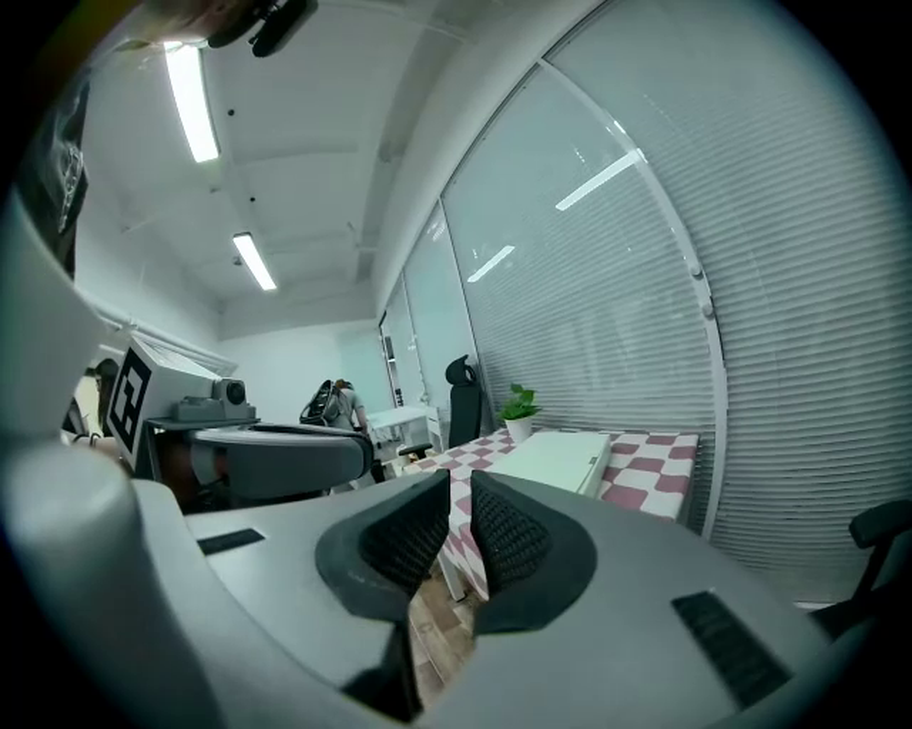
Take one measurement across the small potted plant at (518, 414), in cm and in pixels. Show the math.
Real size ≈ 19.9 cm
Endpoints: (510, 437), (528, 390)
Size in the image = √((528 - 510)² + (437 - 390)²) = 50 px
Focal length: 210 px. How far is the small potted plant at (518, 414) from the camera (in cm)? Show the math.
Depth = focal length · real size / size in the image = 210 · 19.9 / 50 = 83.6 cm
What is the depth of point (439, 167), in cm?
126.6
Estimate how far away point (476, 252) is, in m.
1.175
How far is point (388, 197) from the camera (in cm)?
228.7
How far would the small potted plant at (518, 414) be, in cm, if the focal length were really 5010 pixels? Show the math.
Depth = focal length · real size / size in the image = 5010 · 19.9 / 50 = 1994.0 cm
